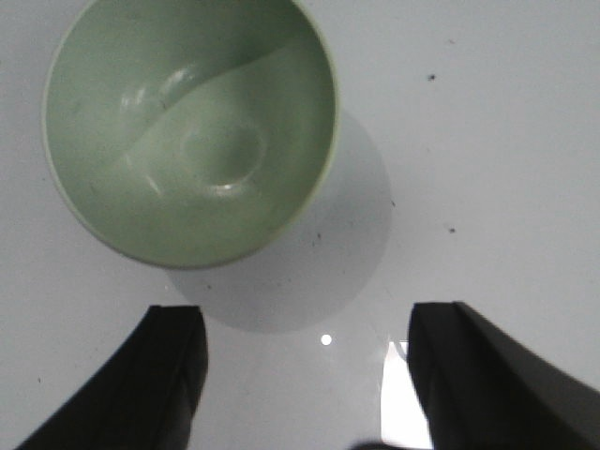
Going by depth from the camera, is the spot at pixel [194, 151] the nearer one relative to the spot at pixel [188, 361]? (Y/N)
N.
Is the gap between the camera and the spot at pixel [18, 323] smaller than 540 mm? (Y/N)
Y.
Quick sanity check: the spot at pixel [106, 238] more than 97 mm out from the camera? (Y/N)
Y.
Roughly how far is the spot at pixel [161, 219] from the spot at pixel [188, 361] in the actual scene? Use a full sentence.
distance from the spot at pixel [161, 219] to the spot at pixel [188, 361] is roughly 150 mm
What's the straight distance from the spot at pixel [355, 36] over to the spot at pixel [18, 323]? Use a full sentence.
The direct distance between the spot at pixel [355, 36] and the spot at pixel [18, 323] works out to 253 mm.
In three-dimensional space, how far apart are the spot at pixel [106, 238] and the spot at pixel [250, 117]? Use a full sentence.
The real-world distance between the spot at pixel [106, 238] and the spot at pixel [250, 117] is approximately 104 mm.
